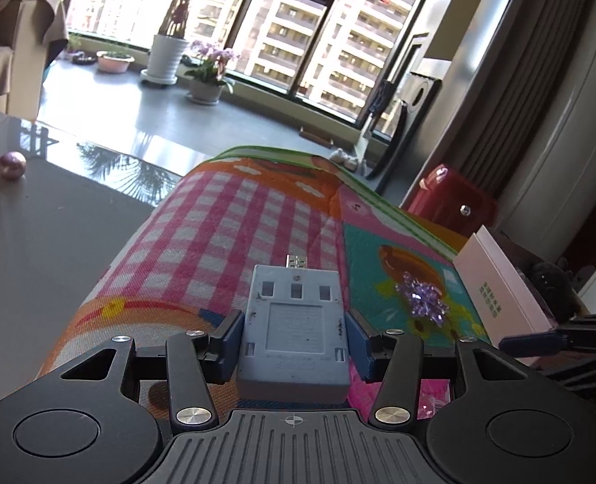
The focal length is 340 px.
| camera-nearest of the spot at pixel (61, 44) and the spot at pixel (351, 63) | the spot at pixel (61, 44) |
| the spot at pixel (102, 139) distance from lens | 5 ft |
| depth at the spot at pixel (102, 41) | 8 ft |
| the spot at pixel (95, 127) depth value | 5 ft |
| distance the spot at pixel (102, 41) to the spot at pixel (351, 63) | 8 ft |
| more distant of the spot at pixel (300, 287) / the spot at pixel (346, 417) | the spot at pixel (300, 287) |
